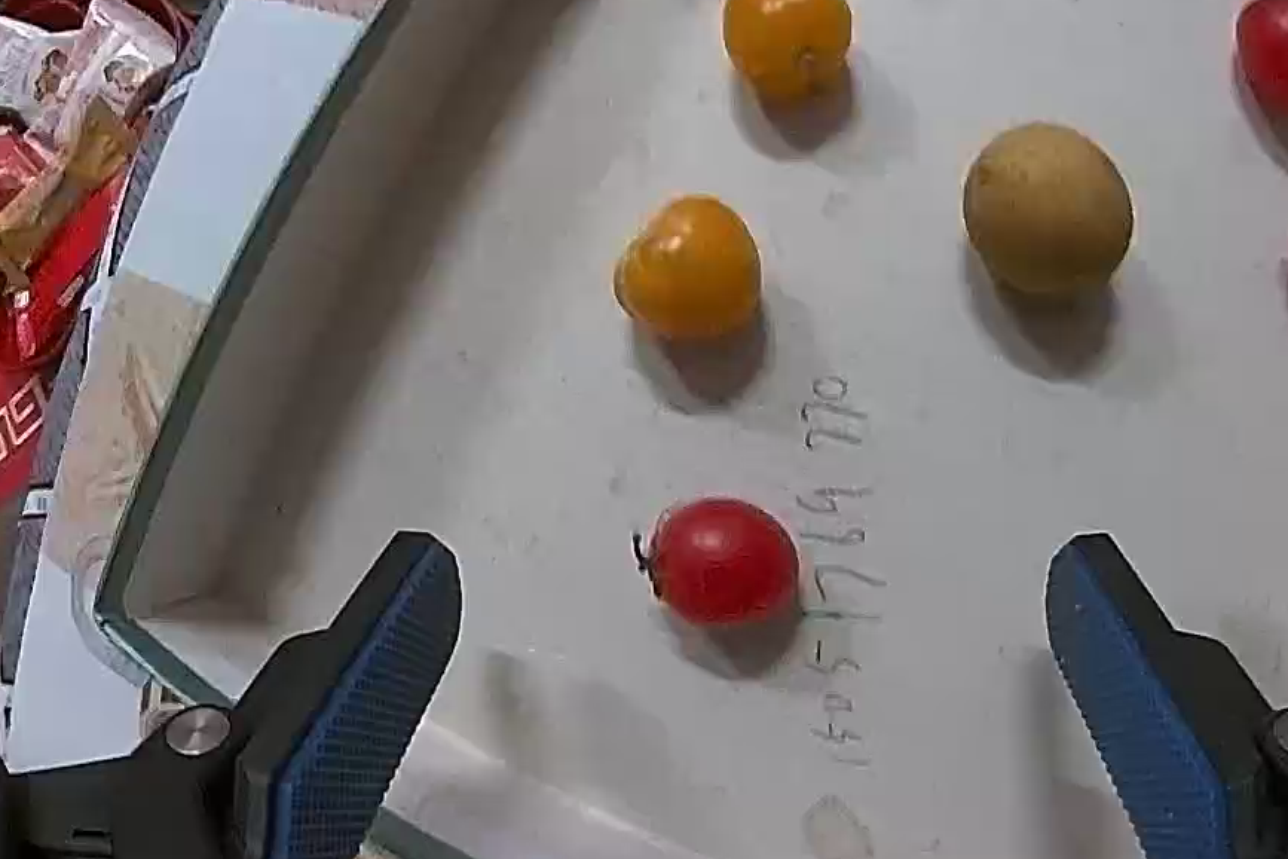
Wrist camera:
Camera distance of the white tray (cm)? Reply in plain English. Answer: 14.3 centimetres.
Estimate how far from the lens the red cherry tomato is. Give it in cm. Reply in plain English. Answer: 12.5 centimetres or so.
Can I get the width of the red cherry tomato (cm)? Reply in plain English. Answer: 2.2 centimetres, roughly.
